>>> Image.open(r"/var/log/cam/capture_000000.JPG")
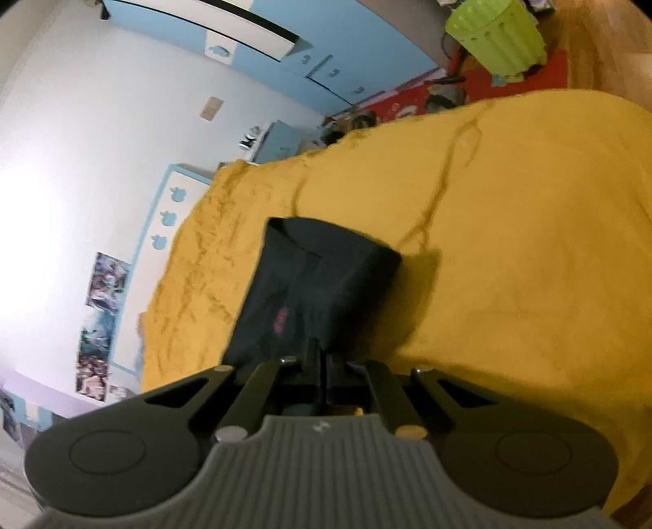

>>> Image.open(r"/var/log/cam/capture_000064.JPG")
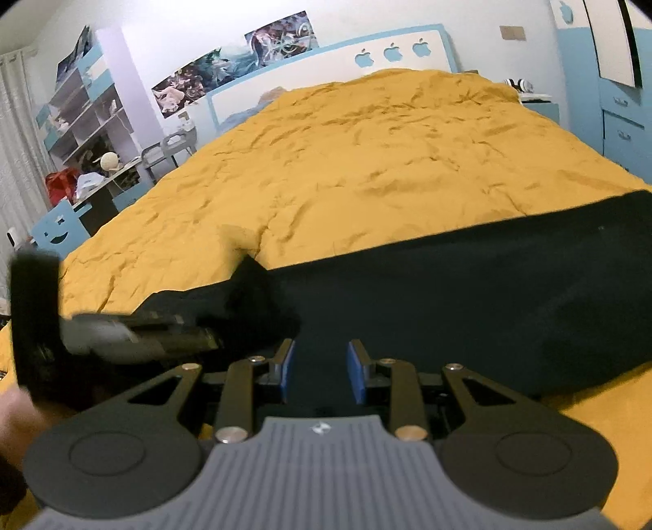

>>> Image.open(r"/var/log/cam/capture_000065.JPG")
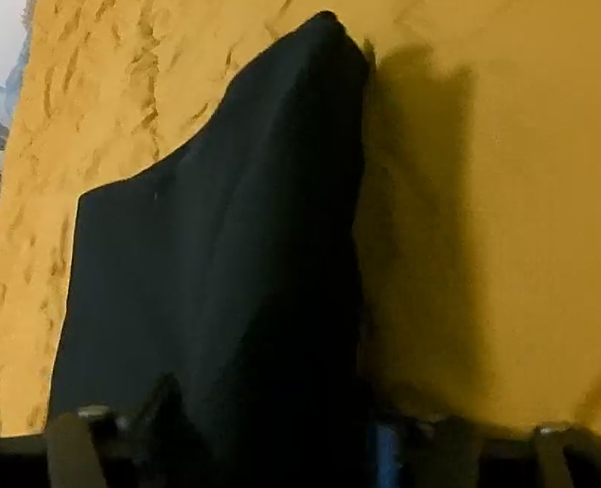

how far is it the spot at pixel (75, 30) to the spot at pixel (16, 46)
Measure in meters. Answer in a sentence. It comes to 0.87 m.
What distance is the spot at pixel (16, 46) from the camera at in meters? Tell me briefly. Around 2.07 m.
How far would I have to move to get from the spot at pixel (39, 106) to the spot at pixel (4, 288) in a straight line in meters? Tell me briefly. About 0.57 m, straight-line.
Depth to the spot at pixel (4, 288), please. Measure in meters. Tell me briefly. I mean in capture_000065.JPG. Depth: 1.30 m.
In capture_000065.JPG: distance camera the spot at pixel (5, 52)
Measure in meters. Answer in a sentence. It's roughly 2.09 m from the lens.
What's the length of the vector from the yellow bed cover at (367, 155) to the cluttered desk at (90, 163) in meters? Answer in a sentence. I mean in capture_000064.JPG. It comes to 3.10 m.
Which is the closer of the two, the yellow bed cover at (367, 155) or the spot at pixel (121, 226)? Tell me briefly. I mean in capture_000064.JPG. Should be the yellow bed cover at (367, 155).
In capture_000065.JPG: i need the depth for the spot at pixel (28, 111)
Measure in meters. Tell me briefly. About 1.55 m from the camera.
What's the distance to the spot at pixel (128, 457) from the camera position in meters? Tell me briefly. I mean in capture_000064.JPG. 0.04 m.
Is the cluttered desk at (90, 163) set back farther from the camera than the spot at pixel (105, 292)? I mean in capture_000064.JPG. Yes.
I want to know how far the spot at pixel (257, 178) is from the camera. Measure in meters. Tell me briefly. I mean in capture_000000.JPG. Around 0.93 m.
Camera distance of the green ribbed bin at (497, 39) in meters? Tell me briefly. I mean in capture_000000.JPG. About 0.69 m from the camera.
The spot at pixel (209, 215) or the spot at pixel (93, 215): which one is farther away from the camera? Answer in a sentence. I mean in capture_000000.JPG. The spot at pixel (93, 215) is further.
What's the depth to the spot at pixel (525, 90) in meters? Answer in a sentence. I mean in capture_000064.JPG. It's roughly 1.21 m from the lens.
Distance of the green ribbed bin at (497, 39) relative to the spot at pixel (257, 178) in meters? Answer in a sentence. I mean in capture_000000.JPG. They're about 0.98 m apart.
